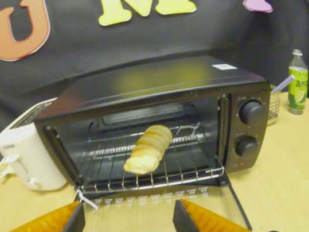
what is distance between the white plastic pop-up toaster at (28,155) and the spot at pixel (62,90) Answer: approx. 0.381 metres
what is distance between the spot at pixel (226,101) and the spot at pixel (18,224) Answer: approx. 0.427 metres
what is distance between the spot at pixel (5,225) and the spot at pixel (71,17) Answer: approx. 0.703 metres
what is distance between the spot at pixel (171,31) and the spot at pixel (108,132) Answer: approx. 0.434 metres
Ranking the spot at pixel (62,90) and the white plastic pop-up toaster at (28,155) by distance from the camera, which comes out farther? Answer: the spot at pixel (62,90)
How far does the camera sit from the spot at pixel (108,132)? Answer: approx. 0.408 metres
Determine whether the spot at pixel (226,101) is positioned farther from the camera than the spot at pixel (171,31). (Y/N) Answer: N
Depth comparison between the spot at pixel (5,225) and the spot at pixel (71,17): which is farther? Answer: the spot at pixel (71,17)
